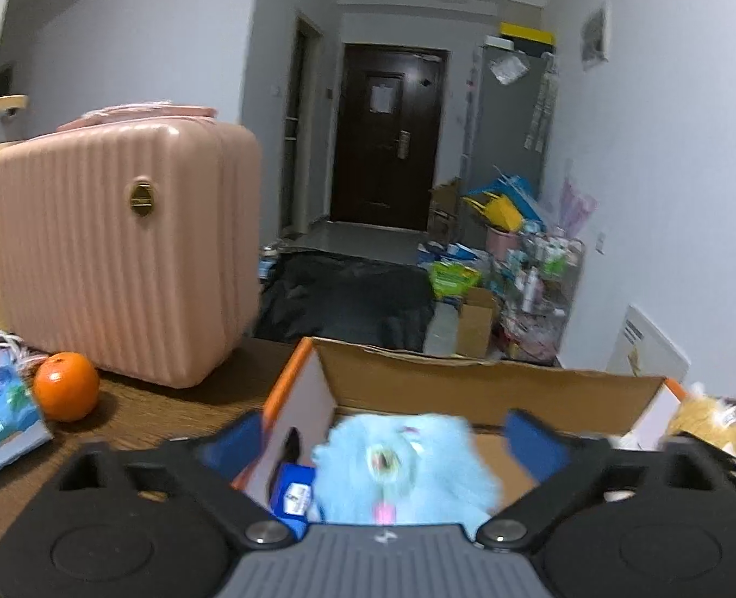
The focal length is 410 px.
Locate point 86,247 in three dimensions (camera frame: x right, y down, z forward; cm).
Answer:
(-24.2, -4.6, 28.6)

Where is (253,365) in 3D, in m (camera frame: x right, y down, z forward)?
(-0.119, 0.067, 0.406)

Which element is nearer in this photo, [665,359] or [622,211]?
[665,359]

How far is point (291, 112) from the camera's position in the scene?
11.067ft

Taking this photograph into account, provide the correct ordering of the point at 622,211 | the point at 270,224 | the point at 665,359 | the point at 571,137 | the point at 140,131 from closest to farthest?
the point at 140,131
the point at 665,359
the point at 622,211
the point at 571,137
the point at 270,224

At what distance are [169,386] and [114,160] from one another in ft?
0.656

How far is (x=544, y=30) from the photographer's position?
2528 millimetres

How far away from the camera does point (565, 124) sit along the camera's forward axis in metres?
2.079

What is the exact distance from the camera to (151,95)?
2.303 meters

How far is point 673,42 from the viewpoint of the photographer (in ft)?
2.788

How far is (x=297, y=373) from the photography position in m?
0.275

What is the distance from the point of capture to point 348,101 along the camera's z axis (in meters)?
4.244

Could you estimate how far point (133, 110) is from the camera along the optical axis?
1.049 ft

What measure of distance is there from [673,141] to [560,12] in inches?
77.59

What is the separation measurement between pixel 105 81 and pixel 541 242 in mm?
3190

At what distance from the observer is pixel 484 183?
104.95 inches

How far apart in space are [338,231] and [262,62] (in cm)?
222.9

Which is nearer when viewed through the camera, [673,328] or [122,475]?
[122,475]

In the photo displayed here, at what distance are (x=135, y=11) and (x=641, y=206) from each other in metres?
3.376

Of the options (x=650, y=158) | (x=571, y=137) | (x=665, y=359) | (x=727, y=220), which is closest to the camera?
(x=727, y=220)

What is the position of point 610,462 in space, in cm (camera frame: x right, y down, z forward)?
(5.7, 3.9, 7.8)

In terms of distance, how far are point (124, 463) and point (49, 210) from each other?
0.328 meters

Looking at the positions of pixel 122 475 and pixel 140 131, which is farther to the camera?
pixel 140 131
